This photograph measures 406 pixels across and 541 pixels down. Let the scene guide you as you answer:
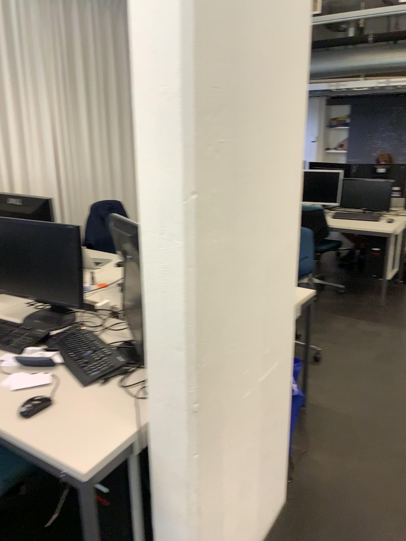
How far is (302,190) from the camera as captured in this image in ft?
16.0

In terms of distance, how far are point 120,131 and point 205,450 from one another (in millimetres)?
4043

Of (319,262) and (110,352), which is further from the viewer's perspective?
(319,262)

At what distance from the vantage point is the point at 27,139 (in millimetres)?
3789

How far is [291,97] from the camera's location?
142 cm

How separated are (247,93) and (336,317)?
309cm

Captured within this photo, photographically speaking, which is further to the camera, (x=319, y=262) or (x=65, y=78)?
(x=319, y=262)

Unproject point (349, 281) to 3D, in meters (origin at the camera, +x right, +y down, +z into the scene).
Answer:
(1.50, 0.17, 4.58)

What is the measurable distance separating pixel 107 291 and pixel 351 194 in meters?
3.13

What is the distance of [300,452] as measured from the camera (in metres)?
2.29

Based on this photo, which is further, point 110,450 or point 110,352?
point 110,352

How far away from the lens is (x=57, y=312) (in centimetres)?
215

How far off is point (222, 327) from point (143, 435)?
439mm

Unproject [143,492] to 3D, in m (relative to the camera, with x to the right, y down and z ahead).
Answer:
(-0.18, 0.71, 1.40)

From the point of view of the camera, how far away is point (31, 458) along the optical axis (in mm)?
1266

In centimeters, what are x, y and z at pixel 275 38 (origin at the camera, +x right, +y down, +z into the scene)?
(21, -64, 127)

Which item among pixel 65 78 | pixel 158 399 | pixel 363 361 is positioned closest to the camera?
pixel 158 399

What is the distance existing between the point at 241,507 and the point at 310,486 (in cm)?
62

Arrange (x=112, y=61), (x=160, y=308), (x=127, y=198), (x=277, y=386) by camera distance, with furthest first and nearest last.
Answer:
(x=127, y=198) > (x=112, y=61) > (x=277, y=386) > (x=160, y=308)

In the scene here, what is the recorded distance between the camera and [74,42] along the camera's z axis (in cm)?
405

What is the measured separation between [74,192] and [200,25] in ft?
11.6

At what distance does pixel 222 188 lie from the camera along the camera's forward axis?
3.78ft

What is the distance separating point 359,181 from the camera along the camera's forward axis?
4719 millimetres
